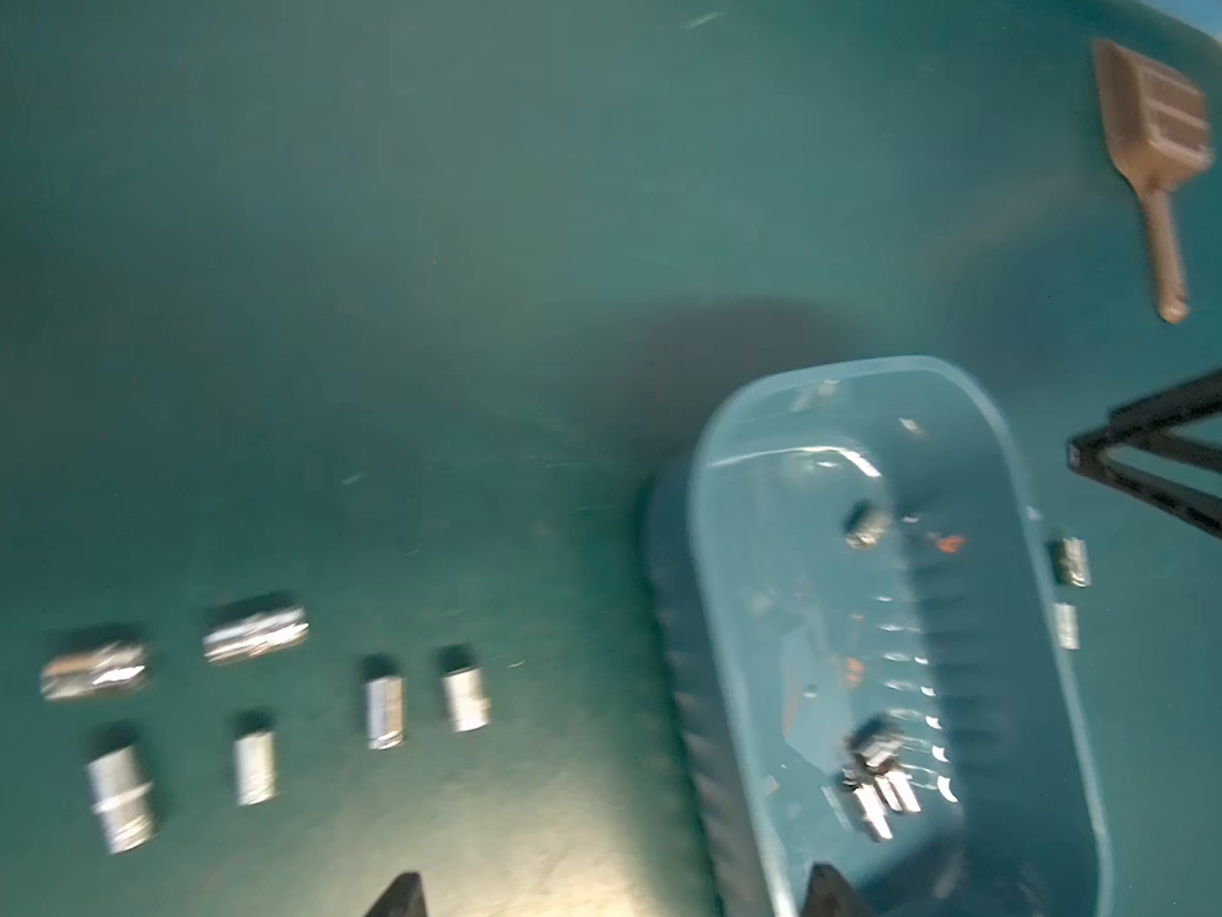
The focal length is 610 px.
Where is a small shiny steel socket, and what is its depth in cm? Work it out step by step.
Pixel: (117, 778)
Edges: (107, 753), (139, 845)
Size in pixels = sqrt((139 - 107)^2 + (845 - 753)^2) = 97 px
Physical size: about 2.6 cm
Depth = focal length * physical size / size in pixels = 610 * 2.6 / 97 = 16.4 cm
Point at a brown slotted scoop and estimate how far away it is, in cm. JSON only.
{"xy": [1153, 107], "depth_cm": 41.8}
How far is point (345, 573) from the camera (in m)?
0.210
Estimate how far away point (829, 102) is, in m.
0.330
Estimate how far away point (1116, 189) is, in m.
0.435
